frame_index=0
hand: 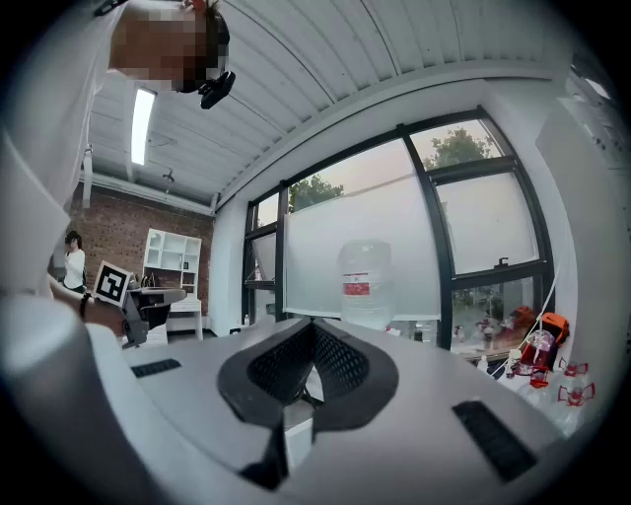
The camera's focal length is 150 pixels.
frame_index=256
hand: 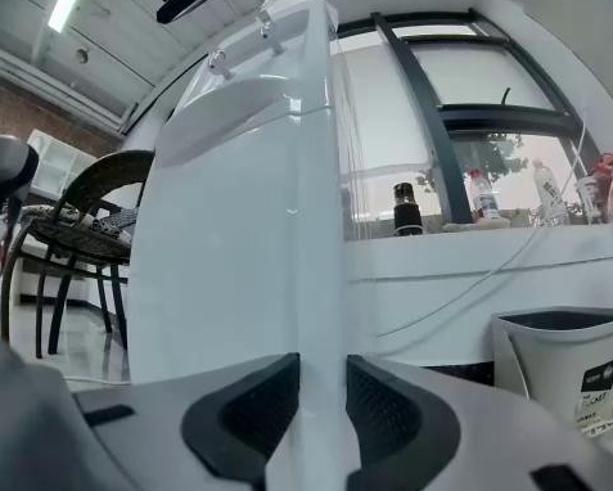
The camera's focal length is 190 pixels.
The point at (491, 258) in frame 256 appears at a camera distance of 0.30 m.
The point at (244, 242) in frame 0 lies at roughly 2.45 m from the camera.
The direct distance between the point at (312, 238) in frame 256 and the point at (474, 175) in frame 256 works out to 0.63 m.
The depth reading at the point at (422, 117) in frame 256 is 0.73 m.
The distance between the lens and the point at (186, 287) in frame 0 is 2.25 m.
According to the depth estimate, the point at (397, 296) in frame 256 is 0.37 m from the camera.
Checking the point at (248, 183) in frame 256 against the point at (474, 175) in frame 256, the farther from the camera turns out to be the point at (474, 175) in frame 256.
